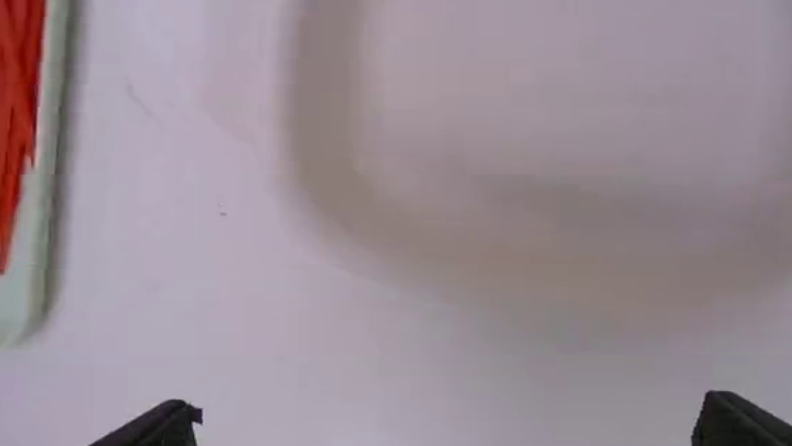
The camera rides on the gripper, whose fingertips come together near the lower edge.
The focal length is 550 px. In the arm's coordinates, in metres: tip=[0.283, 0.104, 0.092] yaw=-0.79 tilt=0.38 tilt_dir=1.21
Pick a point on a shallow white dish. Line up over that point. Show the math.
Shallow white dish: pixel (578, 94)
Where the gripper would land: (502, 280)
Gap right in the image ≈ 0.028 m
Gap up in the image ≈ 0.071 m
Image right, in the arm's axes = (cos(yaw), sin(yaw)) = (cos(-0.79), sin(-0.79)) = (0.704, -0.710)
Image up, in the arm's axes = (-sin(yaw), cos(yaw)) = (0.710, 0.704)
Move = gap right × image right + gap up × image up = 0.028 × (0.704, -0.710) + 0.071 × (0.710, 0.704) = (0.070, 0.030) m
Target = tip + move = (0.283, 0.104) + (0.070, 0.030) = (0.353, 0.134) m
Distance to move = √(0.070² + 0.030²) = 0.076 m
Lined up already (within 0.02 m)? 0.076 ≥ 0.02, so no
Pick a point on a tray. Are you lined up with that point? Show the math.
Tray: pixel (37, 232)
Where the gripper would land: (502, 280)
Gap right in the image ≈ -0.209 m
Gap up in the image ≈ 0.017 m
Image right, in the arm's axes = (cos(yaw), sin(yaw)) = (cos(-0.79), sin(-0.79)) = (0.704, -0.710)
Image up, in the arm's axes = (-sin(yaw), cos(yaw)) = (0.710, 0.704)
Move = gap right × image right + gap up × image up = -0.209 × (0.704, -0.710) + 0.017 × (0.710, 0.704) = (-0.135, 0.160) m
Target = tip + move = (0.283, 0.104) + (-0.135, 0.160) = (0.148, 0.264) m
Distance to move = √((-0.135)² + 0.160²) = 0.209 m
Lined up (within 0.02 m)? 0.209 ≥ 0.02, so no
